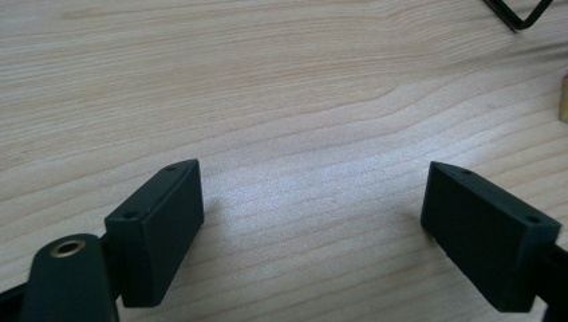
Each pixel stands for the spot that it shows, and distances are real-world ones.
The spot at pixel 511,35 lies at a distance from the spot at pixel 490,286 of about 143 mm.
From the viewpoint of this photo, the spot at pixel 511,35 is 149 mm away.
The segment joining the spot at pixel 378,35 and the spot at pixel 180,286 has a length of 144 mm.
